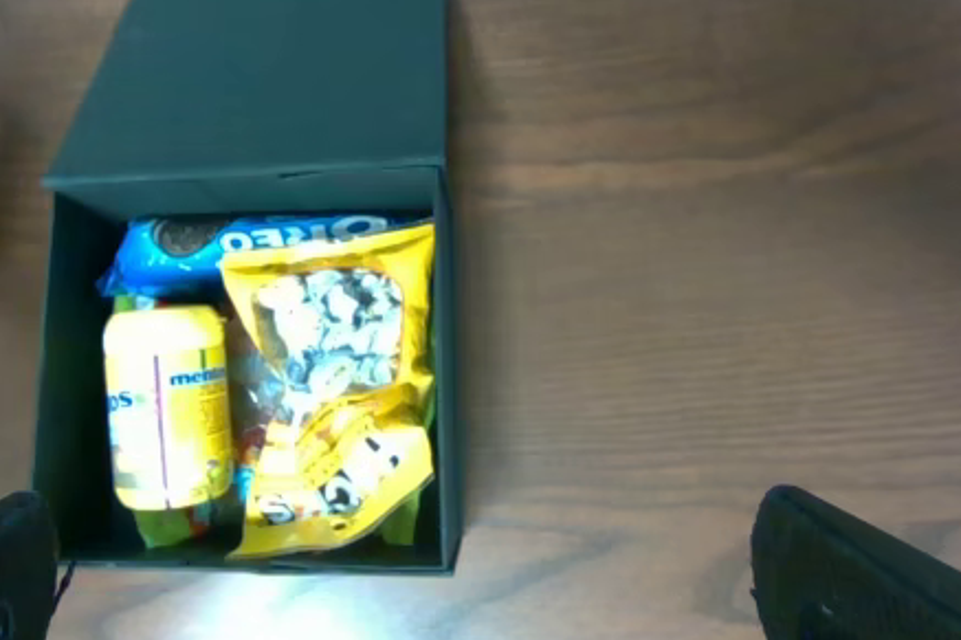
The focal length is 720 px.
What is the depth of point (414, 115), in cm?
34.8
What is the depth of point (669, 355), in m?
0.38
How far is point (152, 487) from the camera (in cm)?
34.1
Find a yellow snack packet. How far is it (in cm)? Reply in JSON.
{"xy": [328, 298], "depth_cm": 34.5}
